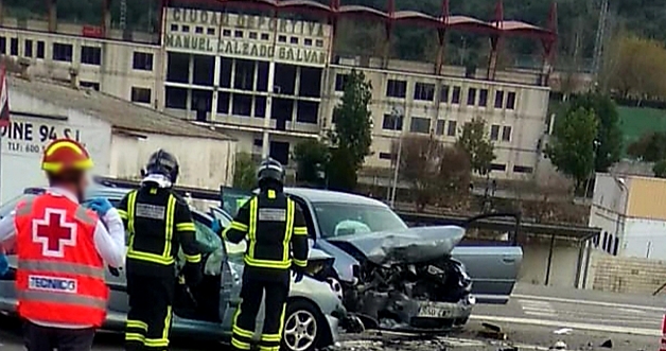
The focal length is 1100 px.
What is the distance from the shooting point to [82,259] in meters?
5.92

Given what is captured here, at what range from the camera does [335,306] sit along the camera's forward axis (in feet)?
35.5

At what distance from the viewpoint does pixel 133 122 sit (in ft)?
111

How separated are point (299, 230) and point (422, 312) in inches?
143

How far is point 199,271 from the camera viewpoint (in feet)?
31.3

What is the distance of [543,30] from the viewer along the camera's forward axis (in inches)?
3102

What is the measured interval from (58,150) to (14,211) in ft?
1.61

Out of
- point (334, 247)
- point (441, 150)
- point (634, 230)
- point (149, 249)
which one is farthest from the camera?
point (441, 150)

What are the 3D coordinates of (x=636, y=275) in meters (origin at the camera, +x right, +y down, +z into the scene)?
(9.75, 3.20, 35.44)

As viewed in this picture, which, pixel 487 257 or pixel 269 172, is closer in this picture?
pixel 269 172

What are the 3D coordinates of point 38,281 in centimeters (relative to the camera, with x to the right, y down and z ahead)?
(-156, 56, 587)

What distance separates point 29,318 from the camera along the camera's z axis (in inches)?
232

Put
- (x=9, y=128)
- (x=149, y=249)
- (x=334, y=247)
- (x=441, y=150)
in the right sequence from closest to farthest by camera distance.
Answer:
(x=149, y=249)
(x=334, y=247)
(x=9, y=128)
(x=441, y=150)

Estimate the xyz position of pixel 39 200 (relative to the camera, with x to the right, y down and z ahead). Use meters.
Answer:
(-1.57, 0.14, 5.91)

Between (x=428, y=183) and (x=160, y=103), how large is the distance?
2624 centimetres

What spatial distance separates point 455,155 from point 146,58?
27.3m

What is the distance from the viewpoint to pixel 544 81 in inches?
3129

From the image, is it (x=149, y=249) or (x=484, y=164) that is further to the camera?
(x=484, y=164)

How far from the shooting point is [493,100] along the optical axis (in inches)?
3111

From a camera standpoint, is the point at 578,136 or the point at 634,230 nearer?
the point at 634,230

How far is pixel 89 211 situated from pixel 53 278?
405 millimetres

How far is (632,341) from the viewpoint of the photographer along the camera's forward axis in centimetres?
1483

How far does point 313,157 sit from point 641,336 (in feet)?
164
